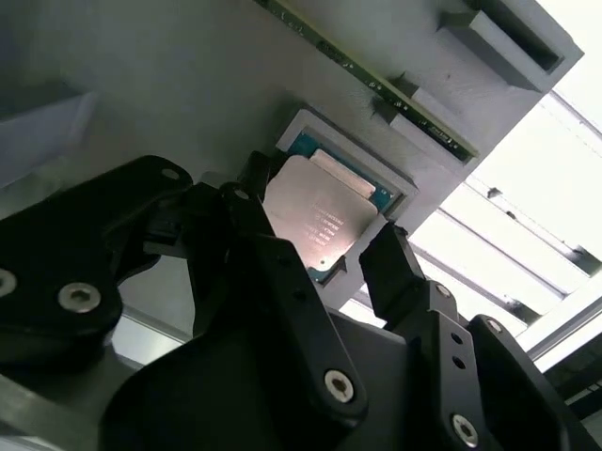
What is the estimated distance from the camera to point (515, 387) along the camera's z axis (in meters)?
0.09

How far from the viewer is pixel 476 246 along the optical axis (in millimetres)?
182

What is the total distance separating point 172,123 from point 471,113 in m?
0.12

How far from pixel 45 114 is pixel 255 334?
106mm

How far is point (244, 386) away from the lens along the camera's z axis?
6.5 cm

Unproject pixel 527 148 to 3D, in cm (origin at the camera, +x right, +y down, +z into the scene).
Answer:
(9.8, -3.2, 15.9)

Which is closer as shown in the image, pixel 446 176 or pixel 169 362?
pixel 169 362

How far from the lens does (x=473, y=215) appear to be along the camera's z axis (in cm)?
17.4

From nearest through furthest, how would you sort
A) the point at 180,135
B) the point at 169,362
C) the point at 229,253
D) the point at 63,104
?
the point at 169,362 → the point at 229,253 → the point at 63,104 → the point at 180,135

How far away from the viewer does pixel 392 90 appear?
0.376 ft

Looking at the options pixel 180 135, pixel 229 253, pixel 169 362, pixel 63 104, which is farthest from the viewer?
pixel 180 135

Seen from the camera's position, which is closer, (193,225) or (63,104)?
(193,225)

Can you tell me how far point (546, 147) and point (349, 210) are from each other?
0.301 feet

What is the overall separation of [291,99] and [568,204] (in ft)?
0.45

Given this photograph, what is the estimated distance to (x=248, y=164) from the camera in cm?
14.3

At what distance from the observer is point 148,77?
14.0cm

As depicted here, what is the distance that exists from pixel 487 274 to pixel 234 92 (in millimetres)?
151

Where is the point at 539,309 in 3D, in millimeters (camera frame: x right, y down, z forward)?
(130, 47, 199)

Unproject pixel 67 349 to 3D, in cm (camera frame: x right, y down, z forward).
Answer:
(-3.5, 1.9, 5.5)

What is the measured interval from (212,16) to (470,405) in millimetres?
139

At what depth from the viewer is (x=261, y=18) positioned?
13.0cm

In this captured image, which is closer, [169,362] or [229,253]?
[169,362]

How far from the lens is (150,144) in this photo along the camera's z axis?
15.2 cm
